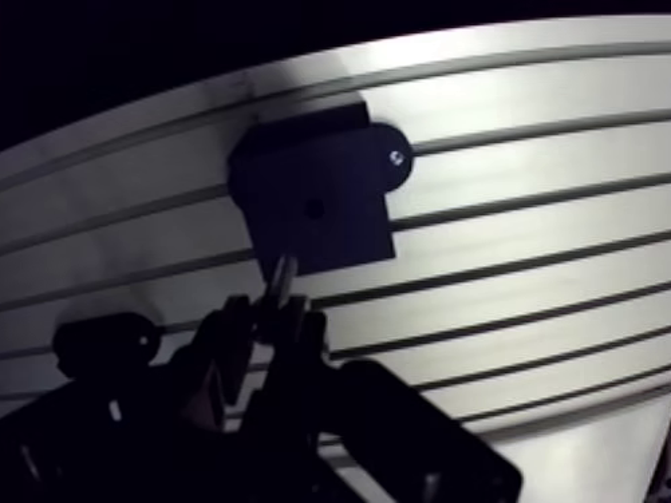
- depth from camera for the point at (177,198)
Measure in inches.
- approximately 13.5 in
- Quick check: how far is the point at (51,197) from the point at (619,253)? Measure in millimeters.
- approximately 430 mm
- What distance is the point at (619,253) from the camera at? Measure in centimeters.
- approximately 35.3 cm
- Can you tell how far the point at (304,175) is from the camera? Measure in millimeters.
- approximately 257 mm
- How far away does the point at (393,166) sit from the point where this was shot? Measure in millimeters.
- approximately 311 mm
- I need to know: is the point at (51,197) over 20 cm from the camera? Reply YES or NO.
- YES
